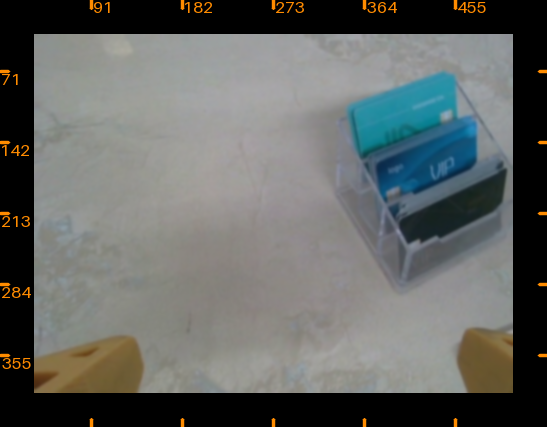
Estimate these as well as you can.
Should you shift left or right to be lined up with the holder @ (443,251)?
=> right
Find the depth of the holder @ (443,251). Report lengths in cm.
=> 22.3
